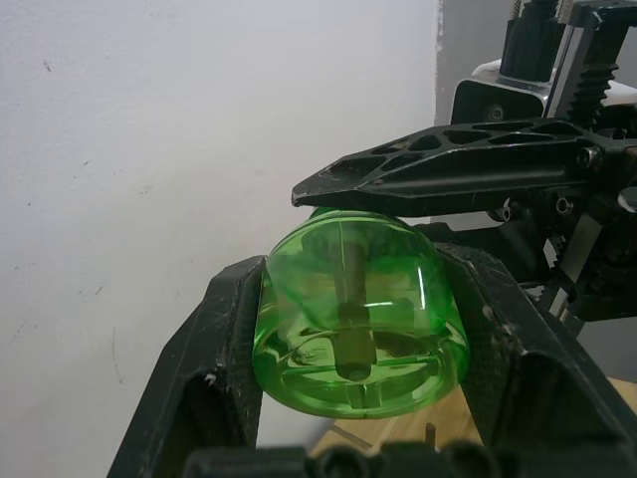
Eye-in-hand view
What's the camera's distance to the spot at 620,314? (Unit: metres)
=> 0.110 metres
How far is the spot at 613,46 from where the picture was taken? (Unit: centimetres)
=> 10.6 centimetres
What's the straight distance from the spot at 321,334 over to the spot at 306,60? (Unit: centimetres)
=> 29.8 centimetres
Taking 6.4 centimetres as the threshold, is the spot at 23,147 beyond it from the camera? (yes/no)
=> yes
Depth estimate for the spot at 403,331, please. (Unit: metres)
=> 0.074 metres
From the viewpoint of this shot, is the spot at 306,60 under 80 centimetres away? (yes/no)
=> yes
